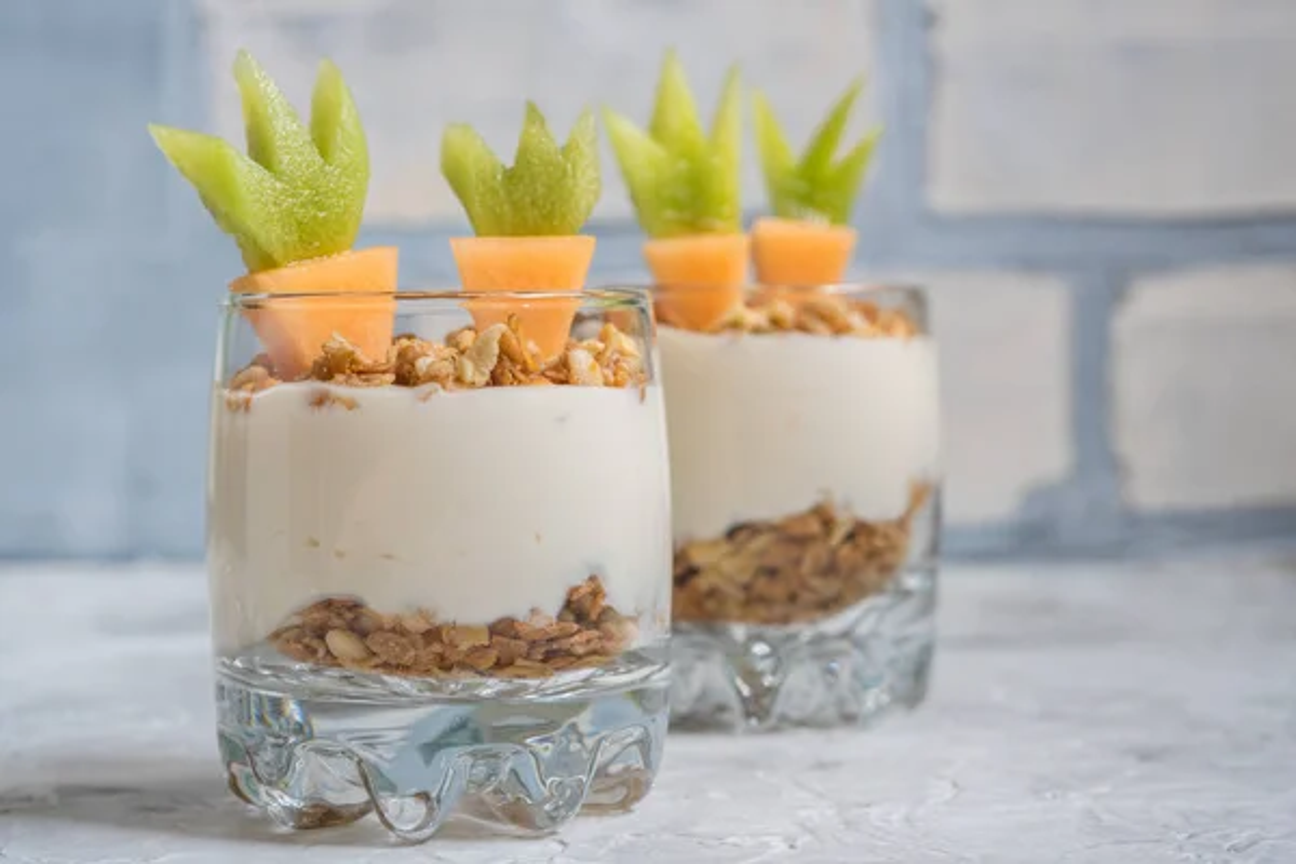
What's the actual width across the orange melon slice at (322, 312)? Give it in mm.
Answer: 25 millimeters, roughly.
